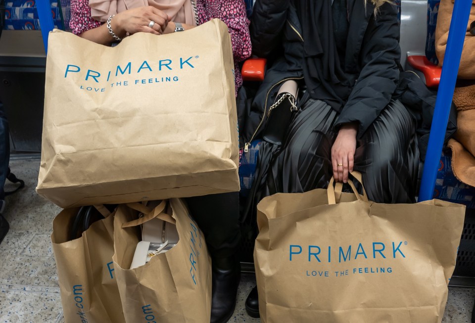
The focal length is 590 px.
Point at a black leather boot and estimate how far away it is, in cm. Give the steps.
Pixel: (253, 303)
Opposite edges: (252, 317), (254, 287)
Apparent size = √((254 - 252)² + (317 - 287)²) = 30 px
Real size ≈ 9.3 cm
Distance = focal length × real size / apparent size = 590 × 9.3 / 30 = 182.9 cm
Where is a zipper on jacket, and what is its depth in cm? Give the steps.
Pixel: (265, 111)
Opposite edges: (244, 150), (287, 77)
Apparent size = √((287 - 244)² + (150 - 77)²) = 85 px
Real size ≈ 26.4 cm
Distance = focal length × real size / apparent size = 590 × 26.4 / 85 = 183.2 cm
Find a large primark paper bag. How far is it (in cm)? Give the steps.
Pixel: (139, 118)
Opposite edges: (42, 145), (234, 90)
Apparent size = √((234 - 42)² + (145 - 90)²) = 200 px
Real size ≈ 48.1 cm
Distance = focal length × real size / apparent size = 590 × 48.1 / 200 = 141.9 cm
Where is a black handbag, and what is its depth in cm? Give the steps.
Pixel: (279, 118)
Opposite edges: (270, 143), (289, 93)
Apparent size = √((289 - 270)² + (143 - 93)²) = 53 px
Real size ≈ 17.0 cm
Distance = focal length × real size / apparent size = 590 × 17.0 / 53 = 189.2 cm
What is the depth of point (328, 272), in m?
1.570
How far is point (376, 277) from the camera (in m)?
1.564
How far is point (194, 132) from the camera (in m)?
1.393
